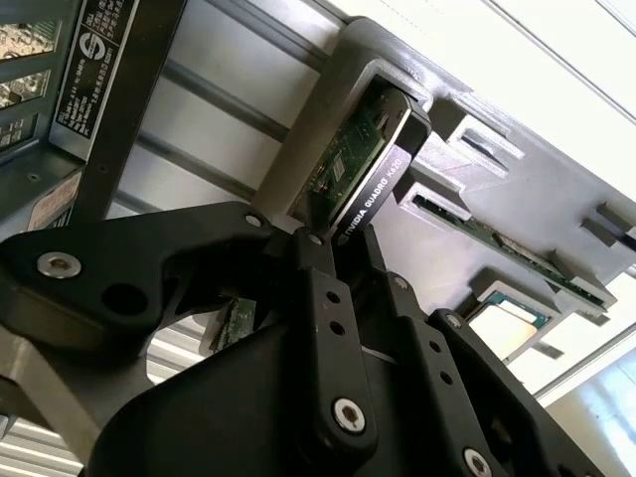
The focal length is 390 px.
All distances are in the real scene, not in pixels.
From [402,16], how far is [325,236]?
111mm

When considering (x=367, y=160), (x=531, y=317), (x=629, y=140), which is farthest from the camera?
(x=531, y=317)

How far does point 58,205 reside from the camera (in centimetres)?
17.9

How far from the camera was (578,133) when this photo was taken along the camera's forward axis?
19.9 centimetres

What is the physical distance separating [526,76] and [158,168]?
0.189m

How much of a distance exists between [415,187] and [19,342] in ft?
0.526

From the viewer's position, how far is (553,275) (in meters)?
0.214

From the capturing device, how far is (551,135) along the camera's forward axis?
0.650ft

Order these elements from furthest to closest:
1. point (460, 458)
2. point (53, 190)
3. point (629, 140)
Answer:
point (629, 140) > point (53, 190) > point (460, 458)

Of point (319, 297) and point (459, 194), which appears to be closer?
point (319, 297)

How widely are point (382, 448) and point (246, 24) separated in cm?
17.4

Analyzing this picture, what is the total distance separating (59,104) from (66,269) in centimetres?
14.4

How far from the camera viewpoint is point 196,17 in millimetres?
172

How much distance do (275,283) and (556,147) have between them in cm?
17.3

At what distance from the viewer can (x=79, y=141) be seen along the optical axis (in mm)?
181

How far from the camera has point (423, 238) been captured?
225 millimetres

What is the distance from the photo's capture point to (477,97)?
18.6 cm

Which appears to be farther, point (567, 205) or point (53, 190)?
point (567, 205)

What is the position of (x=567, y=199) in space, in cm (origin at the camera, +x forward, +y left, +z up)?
(21.2, -13.7, 2.1)

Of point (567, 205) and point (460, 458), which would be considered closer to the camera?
point (460, 458)

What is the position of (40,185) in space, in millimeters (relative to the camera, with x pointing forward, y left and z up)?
(161, 115, 22)

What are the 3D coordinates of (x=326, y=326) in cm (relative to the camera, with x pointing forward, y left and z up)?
(8.0, -0.2, -1.8)

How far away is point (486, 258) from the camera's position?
232 millimetres
